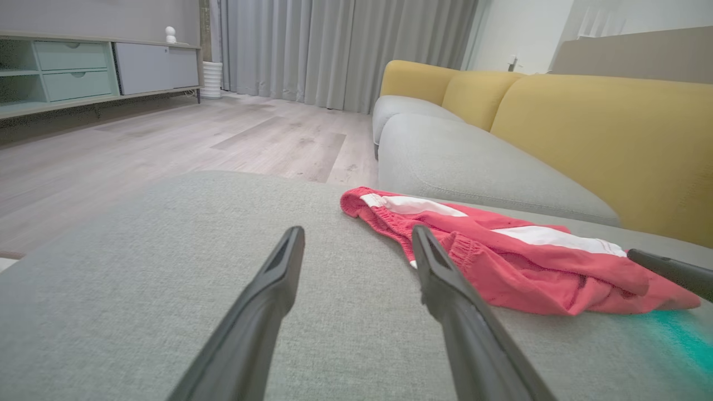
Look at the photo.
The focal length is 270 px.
Q: I want to know how far the spot at column 624, row 36 is from the camera.
A: 1103 mm
Q: whats closer to the camera the spot at column 116, row 15 or the spot at column 385, row 215
A: the spot at column 385, row 215
Q: What's the z-distance of the spot at column 412, row 331 from the camera?
A: 199 mm
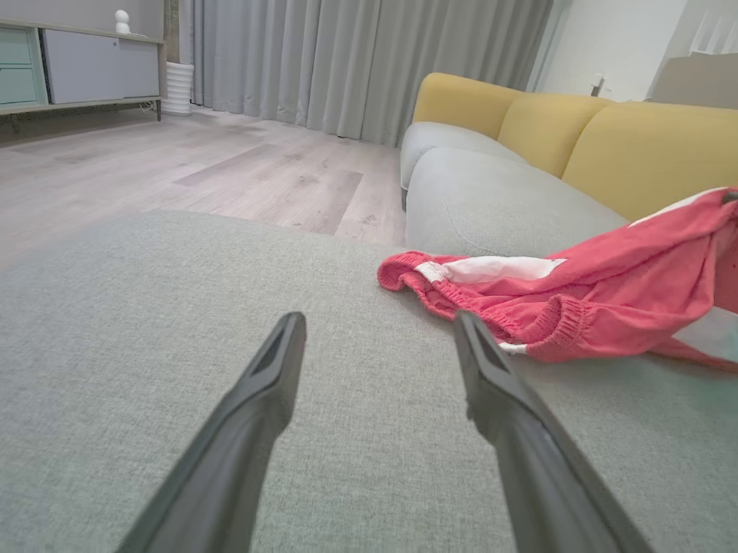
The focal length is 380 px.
Q: I want to know how far the spot at column 709, row 302 is from the camera.
A: 235 mm
Q: whats closer to the camera the spot at column 122, row 114 or the spot at column 251, row 321
A: the spot at column 251, row 321
Q: What's the z-distance of the spot at column 270, row 109 from the camera?
A: 3488 mm
